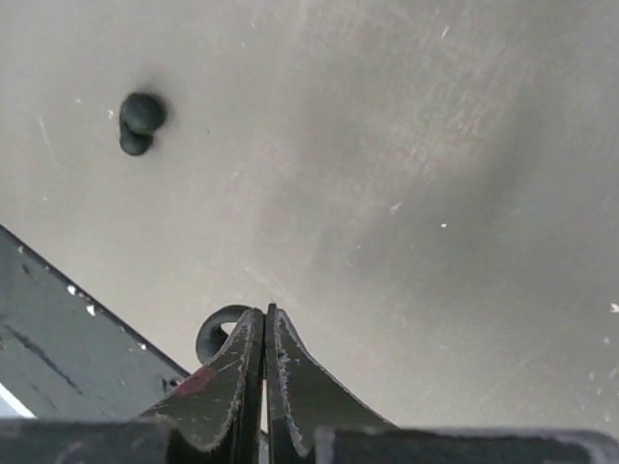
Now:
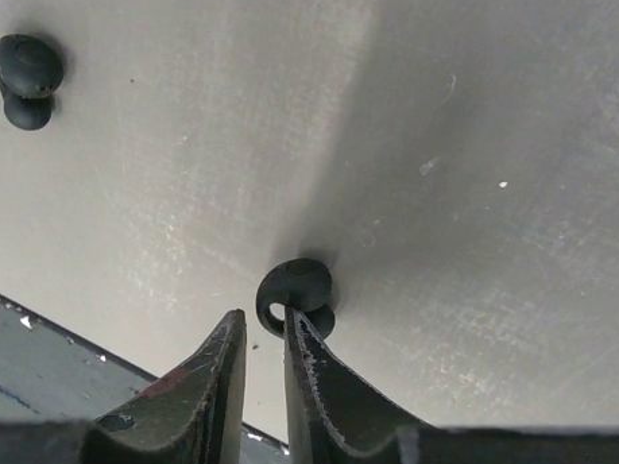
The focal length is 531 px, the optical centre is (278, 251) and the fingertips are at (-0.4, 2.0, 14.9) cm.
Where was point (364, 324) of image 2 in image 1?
[344, 329]
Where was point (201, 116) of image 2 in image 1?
[250, 159]
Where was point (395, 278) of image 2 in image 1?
[369, 292]
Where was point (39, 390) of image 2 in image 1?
[87, 373]
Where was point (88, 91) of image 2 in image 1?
[177, 134]
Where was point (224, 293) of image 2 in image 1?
[245, 295]
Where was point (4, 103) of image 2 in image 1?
[120, 135]
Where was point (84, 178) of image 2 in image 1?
[161, 196]
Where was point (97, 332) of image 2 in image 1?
[144, 323]
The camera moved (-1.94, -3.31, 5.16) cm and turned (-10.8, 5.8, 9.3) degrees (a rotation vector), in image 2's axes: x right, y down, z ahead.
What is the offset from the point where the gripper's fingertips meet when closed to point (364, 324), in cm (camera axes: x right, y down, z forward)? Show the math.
Match in image 1: (344, 329)
Lens distortion: small
Corrected for the turn = (344, 329) rotated by (10.8, -5.8, -9.3) degrees = (293, 221)
Shift in y = 221 − 324 = -103 px
Pixels from centre = 221 − 251 = -30 px
Depth = (focal length × move down − pixels from centre × move ahead) / shift = (531 × (-3.31) − (-30) × 5.16) / (-103) = (-1757.61 − (-154.8)) / (-103) = -1602.81 / (-103) = 15.6 cm
Right of the camera = (x − centre x) × depth / focal length = (364 − 278) × 15.6 / 531 = 2.5 cm
Down from the camera = (y − centre y) × depth / focal length = (324 − 251) × 15.6 / 531 = 2.1 cm
From the fingertips = (right, down, depth) − fingertips = (2.5, 2.1, 15.6) − (-0.4, 2.0, 14.9) = (2.9, 0.1, 0.7) cm
Would the fingertips close on that exact spot? maybe
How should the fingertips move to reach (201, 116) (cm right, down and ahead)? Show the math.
Match in image 1: (250, 159)
Lens distortion: small
Corrected for the turn = (250, 159) rotated by (10.8, -5.8, -9.3) degrees = (169, 60)
Shift in y = 60 − 116 = -56 px
Pixels from centre = 60 − 251 = -191 px
Depth = (focal length × move down − pixels from centre × move ahead) / shift = (531 × (-3.31) − (-191) × 5.16) / (-56) = (-1757.61 − (-985.56)) / (-56) = -772.05 / (-56) = 13.8 cm
Right of the camera = (x − centre x) × depth / focal length = (201 − 278) × 13.8 / 531 = -2.0 cm
Down from the camera = (y − centre y) × depth / focal length = (116 − 251) × 13.8 / 531 = -3.5 cm
From the fingertips = (right, down, depth) − fingertips = (-2.0, -3.5, 13.8) − (-0.4, 2.0, 14.9) = (-1.6, -5.5, -1.1) cm
Would the fingertips close on that exact spot? no
